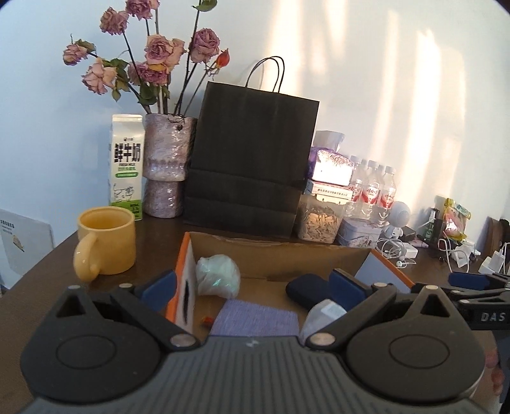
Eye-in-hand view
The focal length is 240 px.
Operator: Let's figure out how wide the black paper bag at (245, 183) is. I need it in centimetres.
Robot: 25.4 cm.
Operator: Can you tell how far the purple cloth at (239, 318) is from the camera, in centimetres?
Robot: 27.2 cm.
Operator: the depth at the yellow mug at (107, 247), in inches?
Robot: 11.3 in.
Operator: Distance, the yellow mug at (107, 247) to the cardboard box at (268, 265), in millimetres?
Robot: 248 mm.
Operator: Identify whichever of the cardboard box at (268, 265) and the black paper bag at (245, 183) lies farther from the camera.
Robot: The black paper bag.
